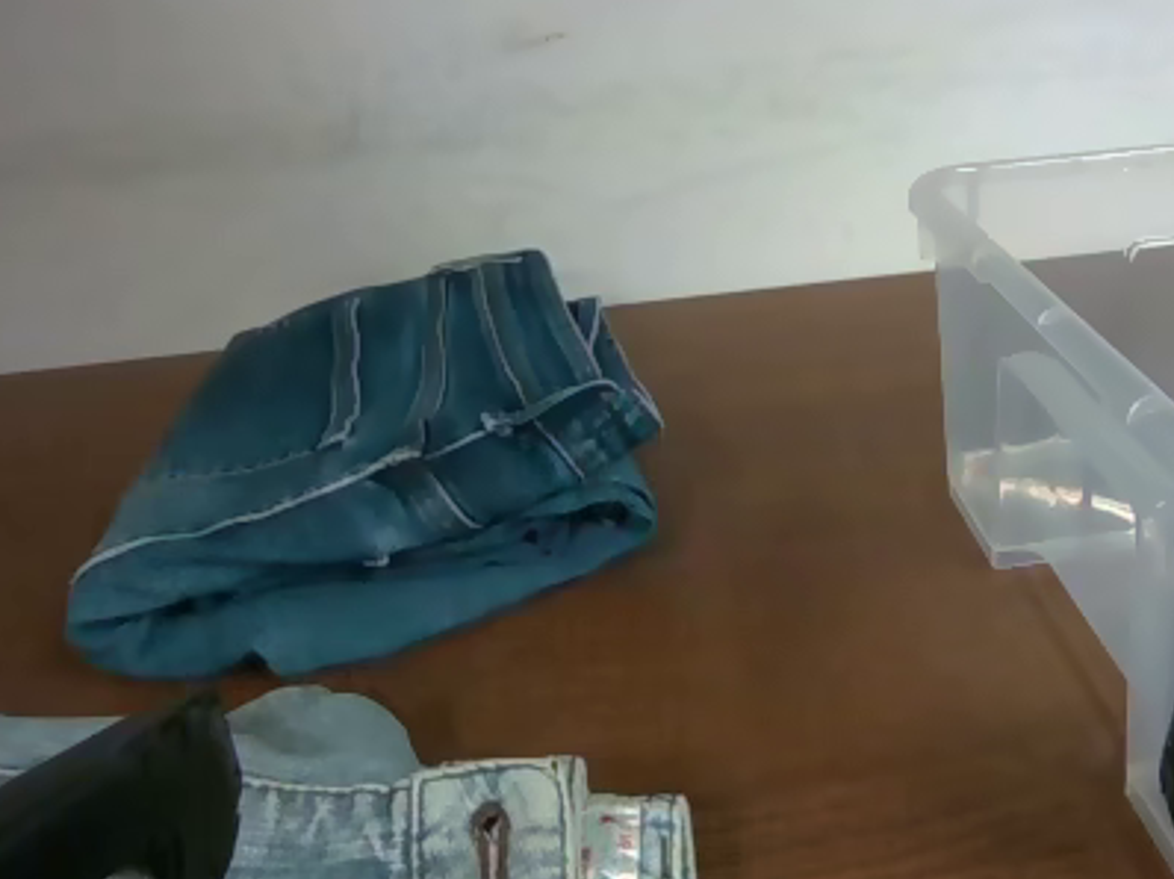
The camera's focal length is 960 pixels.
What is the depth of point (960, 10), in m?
0.561
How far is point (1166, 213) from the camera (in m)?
0.394
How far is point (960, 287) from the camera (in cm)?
30.7
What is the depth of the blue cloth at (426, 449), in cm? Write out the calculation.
True span ≈ 22.9 cm
Edge pixels: (71, 586), (630, 371)
Apparent span = sqrt((630 - 71)^2 + (586 - 371)^2) = 599 px
Distance = focal length * true span / apparent span = 960 * 22.9 / 599 = 36.7 cm
